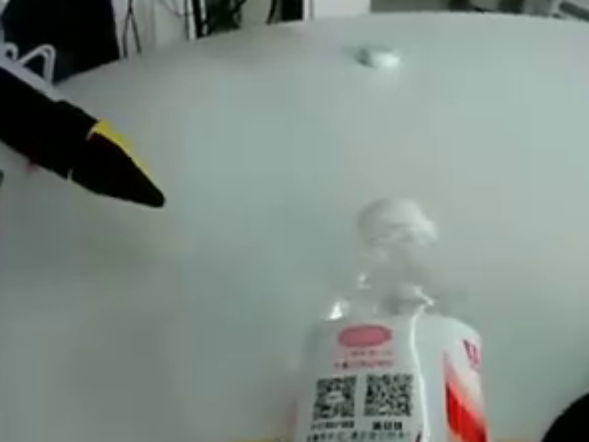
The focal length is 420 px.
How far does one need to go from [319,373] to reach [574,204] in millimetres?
210

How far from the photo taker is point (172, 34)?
152.0 cm

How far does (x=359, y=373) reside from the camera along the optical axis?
9.7cm

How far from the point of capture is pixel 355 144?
10.91 inches

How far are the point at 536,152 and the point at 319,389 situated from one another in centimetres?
25.3

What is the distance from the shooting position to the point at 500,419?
0.132 metres

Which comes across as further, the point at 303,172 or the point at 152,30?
the point at 152,30

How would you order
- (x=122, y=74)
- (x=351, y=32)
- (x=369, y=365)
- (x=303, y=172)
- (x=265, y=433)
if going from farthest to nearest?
(x=351, y=32) → (x=122, y=74) → (x=303, y=172) → (x=265, y=433) → (x=369, y=365)

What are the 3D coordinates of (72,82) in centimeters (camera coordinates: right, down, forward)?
(-27.9, -17.1, 44.6)

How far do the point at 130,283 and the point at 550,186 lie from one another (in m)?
0.255

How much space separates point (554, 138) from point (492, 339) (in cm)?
20.7

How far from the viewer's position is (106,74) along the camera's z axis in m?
0.443

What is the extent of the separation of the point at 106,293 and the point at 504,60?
451 mm

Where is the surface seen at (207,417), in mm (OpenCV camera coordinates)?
(-36, 72, 146)

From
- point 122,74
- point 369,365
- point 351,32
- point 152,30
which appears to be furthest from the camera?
point 152,30

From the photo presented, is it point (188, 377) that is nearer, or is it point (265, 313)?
point (188, 377)

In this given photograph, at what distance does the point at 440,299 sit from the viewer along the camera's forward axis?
6.95 inches

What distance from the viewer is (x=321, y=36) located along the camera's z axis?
18.31 inches

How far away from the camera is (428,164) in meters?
0.256

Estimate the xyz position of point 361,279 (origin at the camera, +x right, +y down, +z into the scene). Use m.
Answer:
(0.030, 0.027, 0.190)

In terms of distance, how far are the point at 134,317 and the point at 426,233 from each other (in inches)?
5.90

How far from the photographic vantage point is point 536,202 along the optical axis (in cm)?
22.4

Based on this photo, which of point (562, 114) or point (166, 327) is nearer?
point (166, 327)
